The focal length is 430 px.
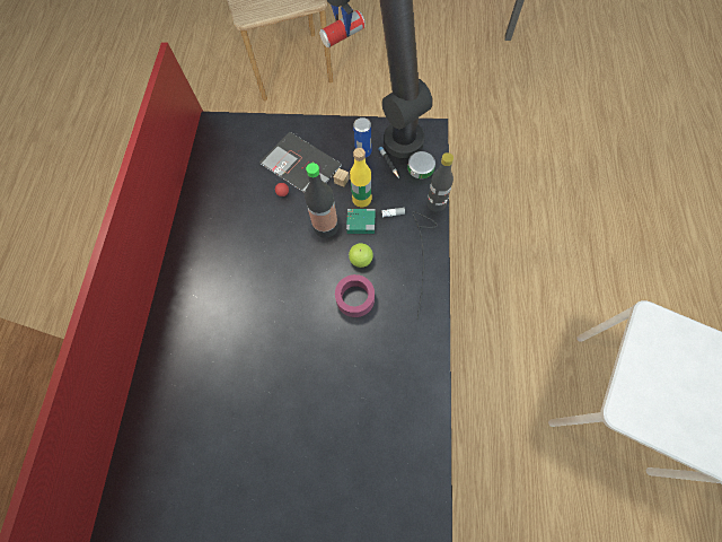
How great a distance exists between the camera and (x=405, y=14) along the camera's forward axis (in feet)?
3.354

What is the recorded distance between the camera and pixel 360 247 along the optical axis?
1220 millimetres

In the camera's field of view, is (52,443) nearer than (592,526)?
Yes

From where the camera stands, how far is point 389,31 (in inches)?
41.67

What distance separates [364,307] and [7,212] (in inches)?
81.71

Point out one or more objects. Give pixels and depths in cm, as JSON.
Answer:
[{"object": "book", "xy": [296, 160], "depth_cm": 140.4}, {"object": "bottle", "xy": [320, 203], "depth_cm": 112.9}, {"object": "can", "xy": [421, 165], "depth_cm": 135.1}]

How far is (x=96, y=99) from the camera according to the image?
7.928ft

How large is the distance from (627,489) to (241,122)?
6.366ft

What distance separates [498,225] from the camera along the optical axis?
204.1cm

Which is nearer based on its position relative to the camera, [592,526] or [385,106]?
[385,106]

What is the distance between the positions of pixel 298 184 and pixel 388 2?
1.875 feet

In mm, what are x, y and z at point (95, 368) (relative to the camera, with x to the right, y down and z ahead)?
(-626, 230, 1014)

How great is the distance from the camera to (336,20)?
1.303 meters

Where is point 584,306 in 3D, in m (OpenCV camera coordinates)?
(0.978, 0.155, 1.880)

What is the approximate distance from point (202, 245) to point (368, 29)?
190.7 centimetres

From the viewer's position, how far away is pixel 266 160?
1408 millimetres

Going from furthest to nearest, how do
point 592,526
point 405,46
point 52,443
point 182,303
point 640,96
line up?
1. point 640,96
2. point 592,526
3. point 182,303
4. point 405,46
5. point 52,443

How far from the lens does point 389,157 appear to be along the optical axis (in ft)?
4.619
